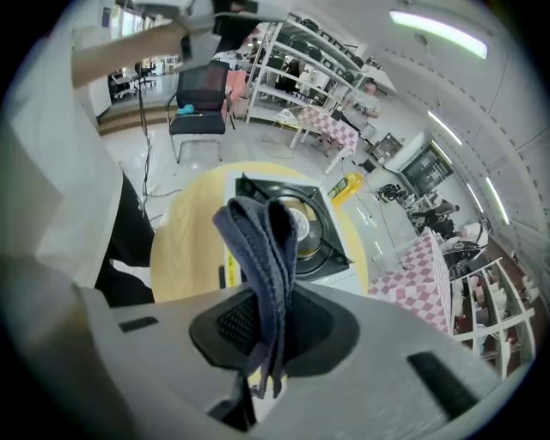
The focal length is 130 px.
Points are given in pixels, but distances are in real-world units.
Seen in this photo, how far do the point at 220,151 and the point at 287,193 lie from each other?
1492 millimetres

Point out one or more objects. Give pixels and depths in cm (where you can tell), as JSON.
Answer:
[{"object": "table", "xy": [186, 250], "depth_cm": 22.8}, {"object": "folded cloth", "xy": [263, 244]}, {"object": "stove", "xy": [305, 231], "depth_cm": 24.6}]

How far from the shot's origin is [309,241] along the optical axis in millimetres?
242

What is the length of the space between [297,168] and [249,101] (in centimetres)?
156.2

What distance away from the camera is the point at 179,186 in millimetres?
1024

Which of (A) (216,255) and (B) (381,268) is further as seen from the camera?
(B) (381,268)

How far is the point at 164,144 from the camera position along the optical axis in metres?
1.18

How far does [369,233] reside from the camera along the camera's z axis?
1689 mm

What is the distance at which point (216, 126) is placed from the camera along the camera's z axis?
37.80 inches

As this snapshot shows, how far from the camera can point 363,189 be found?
2338 mm

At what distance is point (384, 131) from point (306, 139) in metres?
4.53

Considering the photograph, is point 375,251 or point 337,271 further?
point 375,251

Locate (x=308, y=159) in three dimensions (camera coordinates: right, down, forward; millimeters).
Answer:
(539, -953, 2060)

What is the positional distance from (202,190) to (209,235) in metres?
0.12

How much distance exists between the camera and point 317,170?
198.4cm

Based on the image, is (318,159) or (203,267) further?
(318,159)

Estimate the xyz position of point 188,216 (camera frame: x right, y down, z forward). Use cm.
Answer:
(-19.8, 0.2, 25.9)

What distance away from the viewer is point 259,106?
7.305ft
